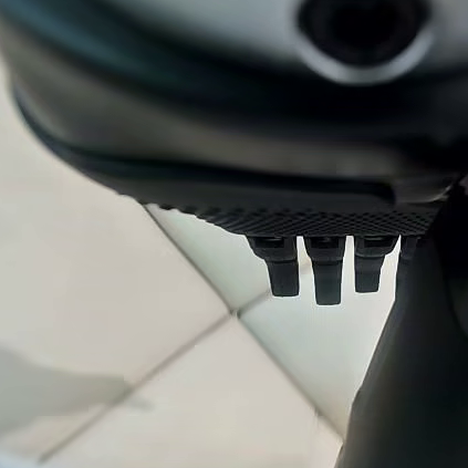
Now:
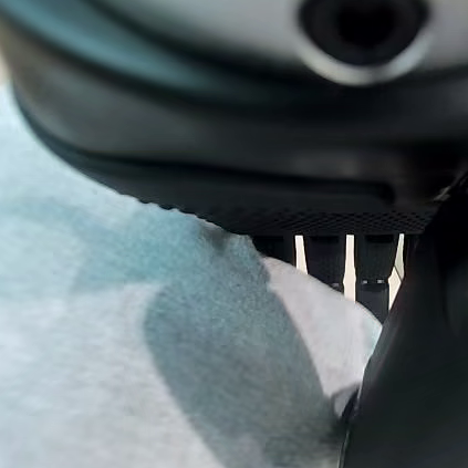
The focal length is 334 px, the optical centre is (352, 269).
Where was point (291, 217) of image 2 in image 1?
on the gripper
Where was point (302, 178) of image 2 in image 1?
on the gripper
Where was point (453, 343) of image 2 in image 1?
on the gripper
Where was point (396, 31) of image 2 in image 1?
on the gripper
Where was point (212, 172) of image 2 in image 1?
on the gripper
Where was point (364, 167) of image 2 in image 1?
on the gripper
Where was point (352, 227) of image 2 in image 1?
on the gripper
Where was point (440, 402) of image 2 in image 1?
on the gripper
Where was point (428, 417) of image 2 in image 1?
on the gripper
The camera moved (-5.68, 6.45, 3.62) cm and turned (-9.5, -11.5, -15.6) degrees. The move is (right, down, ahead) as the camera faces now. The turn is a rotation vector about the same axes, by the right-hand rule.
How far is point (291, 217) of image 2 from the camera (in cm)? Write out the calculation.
In image 1: it moves with the camera, so can't triangulate
Estimated depth ≈ 8.7 cm
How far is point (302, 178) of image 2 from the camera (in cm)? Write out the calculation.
In image 1: it moves with the camera, so can't triangulate
Estimated depth ≈ 6.6 cm
